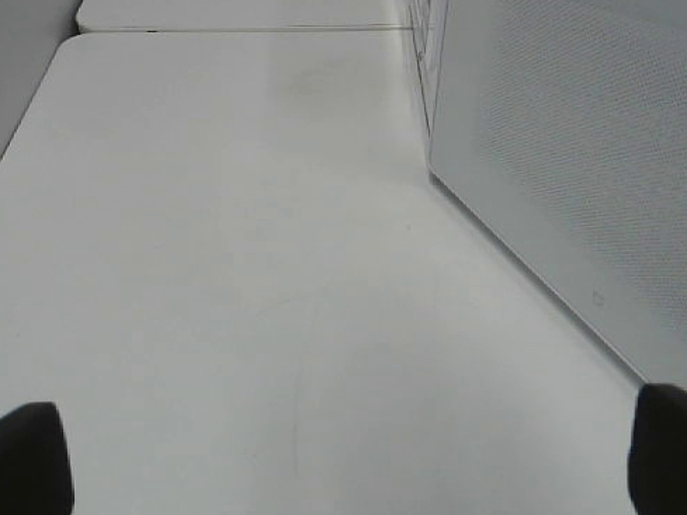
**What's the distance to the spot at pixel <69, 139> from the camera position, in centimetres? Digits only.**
57.9

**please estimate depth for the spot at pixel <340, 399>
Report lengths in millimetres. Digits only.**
409

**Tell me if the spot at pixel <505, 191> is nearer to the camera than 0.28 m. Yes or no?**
No.

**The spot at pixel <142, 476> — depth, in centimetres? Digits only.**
37.9

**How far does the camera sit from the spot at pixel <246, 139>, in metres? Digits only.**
0.576

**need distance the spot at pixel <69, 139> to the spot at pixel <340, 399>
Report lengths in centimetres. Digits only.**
33.6

